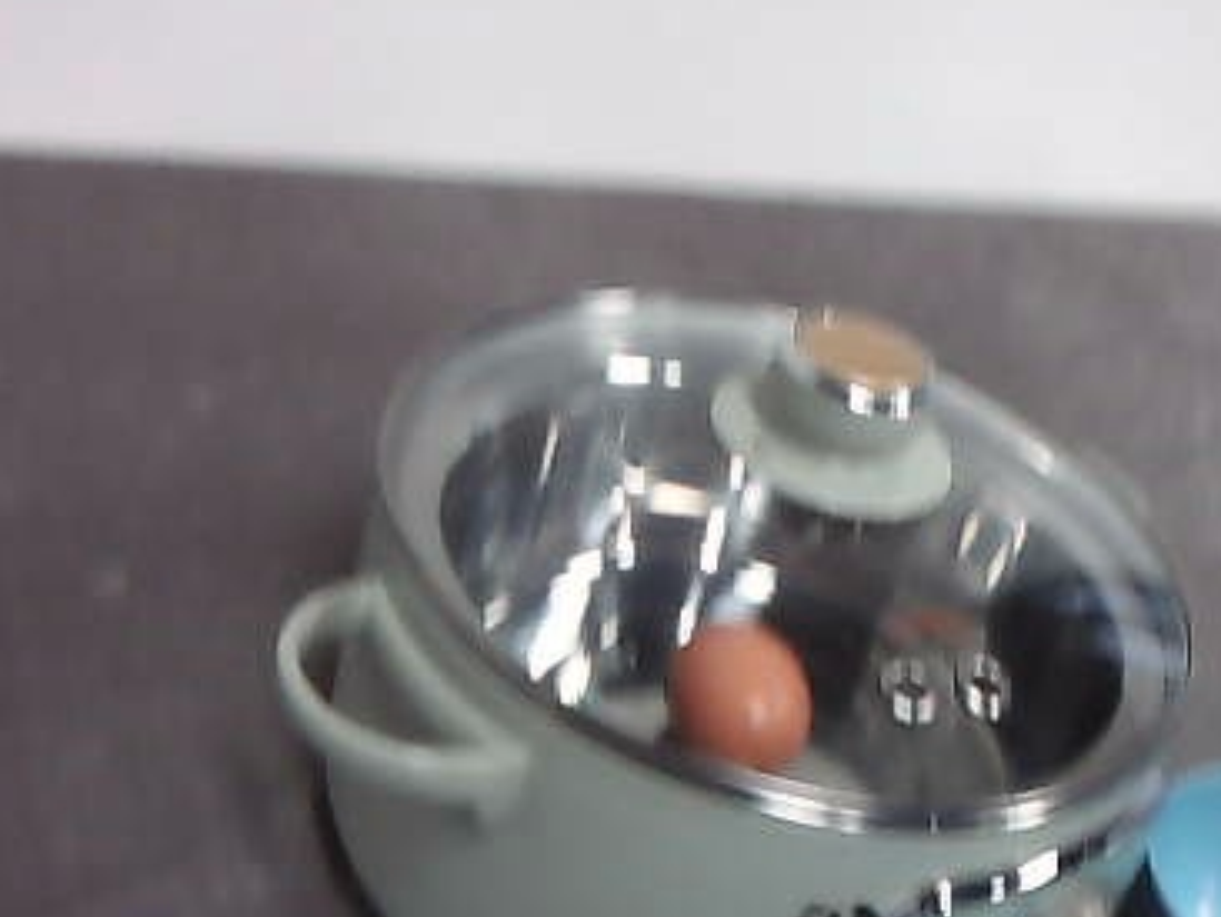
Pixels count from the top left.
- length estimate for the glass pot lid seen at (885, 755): 0.238 m.
